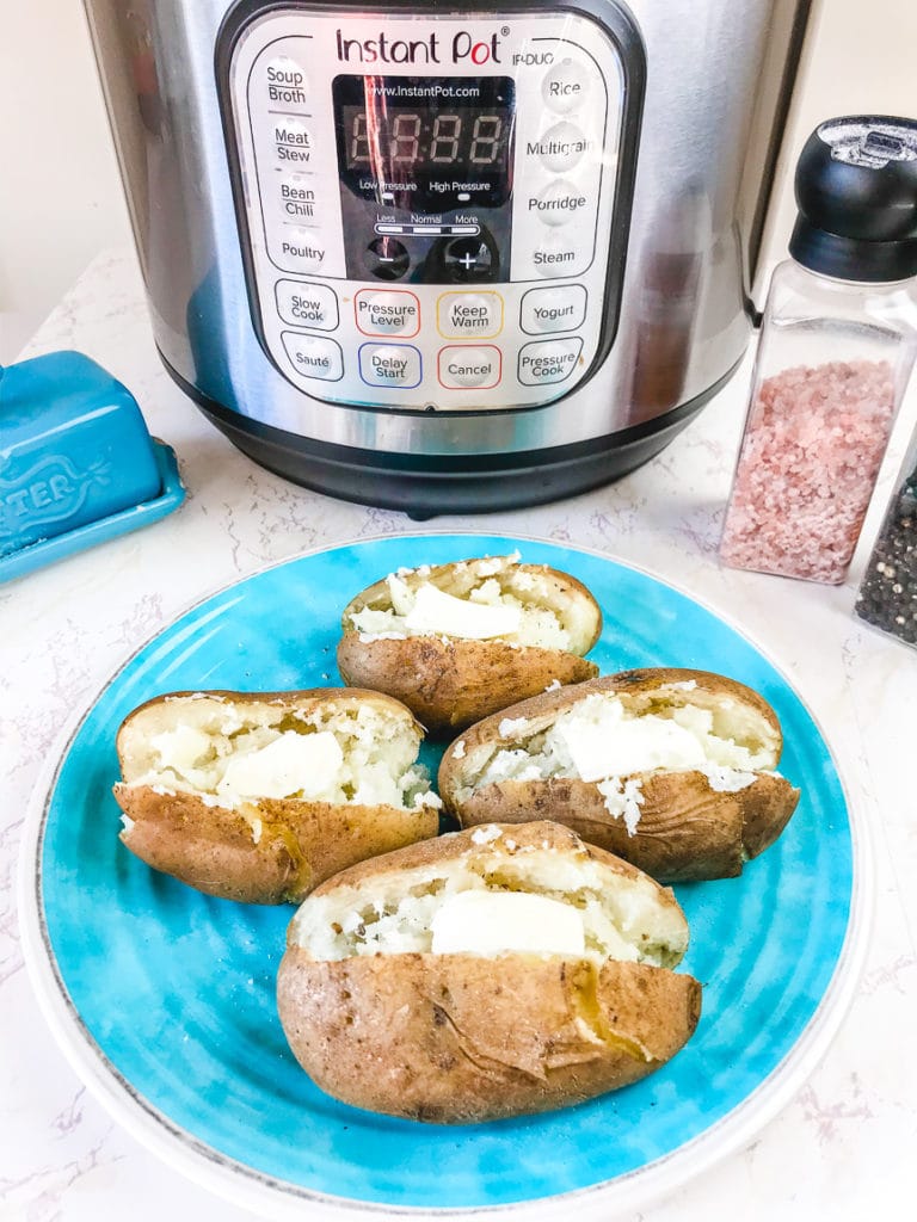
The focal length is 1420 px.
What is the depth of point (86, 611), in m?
0.610
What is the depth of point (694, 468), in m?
0.695
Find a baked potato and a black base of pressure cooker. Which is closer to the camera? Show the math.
Baked potato: pixel (487, 976), depth ≈ 42.9 cm
Black base of pressure cooker: pixel (439, 469), depth ≈ 58.5 cm
Compare the depths: 42.9 < 58.5
Answer: baked potato
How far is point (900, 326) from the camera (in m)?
0.553
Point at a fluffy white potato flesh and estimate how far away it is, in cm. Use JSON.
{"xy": [496, 909], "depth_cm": 44.3}
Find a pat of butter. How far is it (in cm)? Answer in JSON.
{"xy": [506, 924], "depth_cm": 44.1}
